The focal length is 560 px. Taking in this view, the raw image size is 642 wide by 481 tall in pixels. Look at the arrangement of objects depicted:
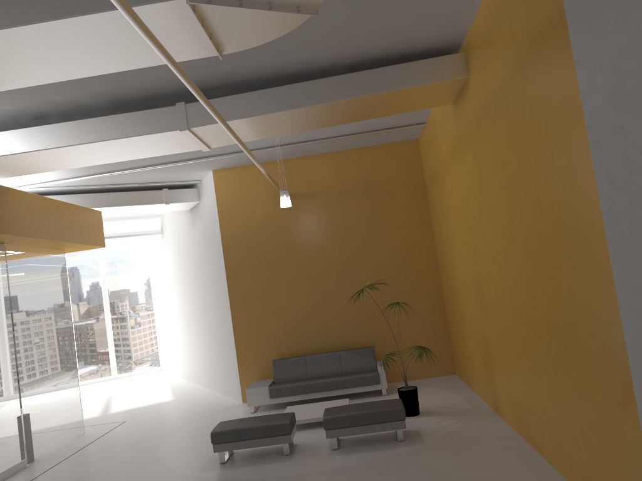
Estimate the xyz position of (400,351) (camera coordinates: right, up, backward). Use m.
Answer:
(1.50, -2.08, -10.40)

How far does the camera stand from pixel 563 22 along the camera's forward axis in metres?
3.66

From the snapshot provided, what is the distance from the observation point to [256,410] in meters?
9.67

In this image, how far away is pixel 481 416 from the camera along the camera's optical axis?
731 centimetres

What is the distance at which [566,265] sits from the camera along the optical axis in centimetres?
422

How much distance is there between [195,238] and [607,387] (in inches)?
392

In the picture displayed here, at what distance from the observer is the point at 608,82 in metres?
3.39

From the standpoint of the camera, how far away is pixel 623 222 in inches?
133

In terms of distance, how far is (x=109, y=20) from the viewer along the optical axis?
397cm

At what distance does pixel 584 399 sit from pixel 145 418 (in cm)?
831

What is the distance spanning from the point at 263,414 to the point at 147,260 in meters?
10.0

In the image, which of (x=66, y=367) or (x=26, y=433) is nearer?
(x=26, y=433)

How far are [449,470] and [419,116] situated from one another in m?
5.61

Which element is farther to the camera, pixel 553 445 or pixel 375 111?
pixel 375 111

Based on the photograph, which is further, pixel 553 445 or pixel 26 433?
pixel 26 433

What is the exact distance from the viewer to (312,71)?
6.50 meters

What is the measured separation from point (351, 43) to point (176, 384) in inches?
427

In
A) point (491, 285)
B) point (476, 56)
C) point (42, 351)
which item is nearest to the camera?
point (476, 56)

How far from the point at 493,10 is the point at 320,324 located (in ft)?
22.2

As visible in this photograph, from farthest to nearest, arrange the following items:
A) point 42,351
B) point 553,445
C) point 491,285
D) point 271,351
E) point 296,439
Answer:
1. point 271,351
2. point 42,351
3. point 296,439
4. point 491,285
5. point 553,445

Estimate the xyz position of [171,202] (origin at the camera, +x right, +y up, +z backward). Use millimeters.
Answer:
(-3112, 789, -11571)

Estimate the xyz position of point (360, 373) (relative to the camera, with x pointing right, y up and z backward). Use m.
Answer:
(0.68, -2.27, -9.48)

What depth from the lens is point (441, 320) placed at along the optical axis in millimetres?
10388
